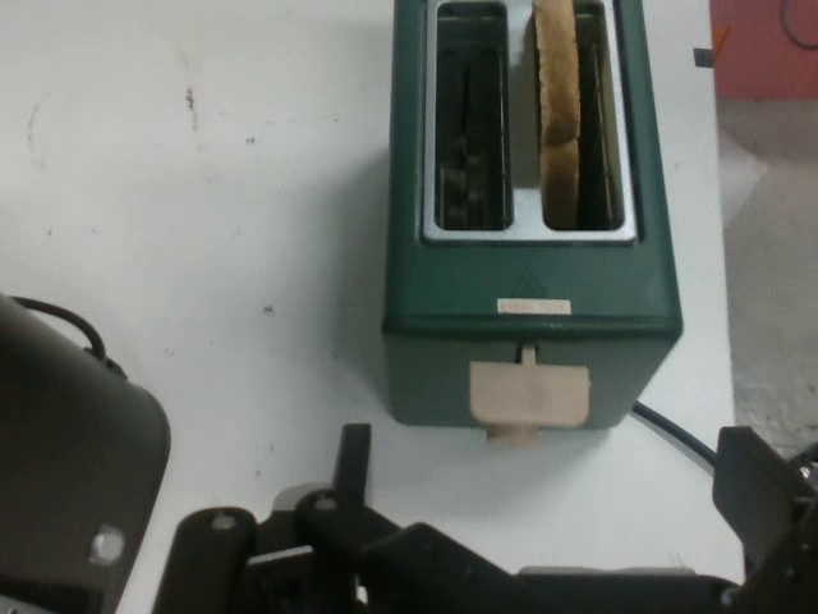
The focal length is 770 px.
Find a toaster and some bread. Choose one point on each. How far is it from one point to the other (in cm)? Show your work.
Toaster: pixel (529, 276), depth ~ 33.2 cm
Bread: pixel (556, 97), depth ~ 31.8 cm
Gap in the image plane ~ 7.3 cm
Depth gap = 33.2 - 31.8 = 1.4 cm
Distance = sqrt(gap in the image plane**2 + depth gap**2) = sqrt(7.3**2 + 1.4**2) = 7.4 cm
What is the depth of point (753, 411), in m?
1.074
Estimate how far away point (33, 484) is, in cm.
33.5
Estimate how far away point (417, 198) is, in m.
0.350
